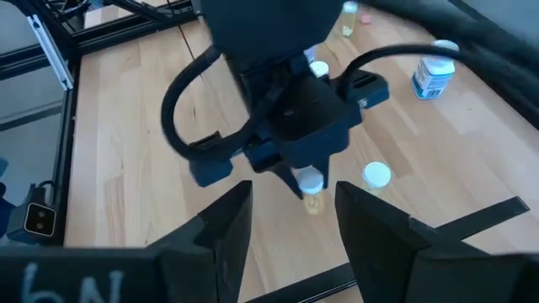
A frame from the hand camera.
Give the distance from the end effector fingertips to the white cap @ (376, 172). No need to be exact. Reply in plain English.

Right now, the white cap @ (376, 172) is 20 cm from the gripper tips.

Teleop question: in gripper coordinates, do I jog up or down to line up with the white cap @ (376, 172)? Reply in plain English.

For pointing at the white cap @ (376, 172), the required vertical shift in the gripper frame is down.

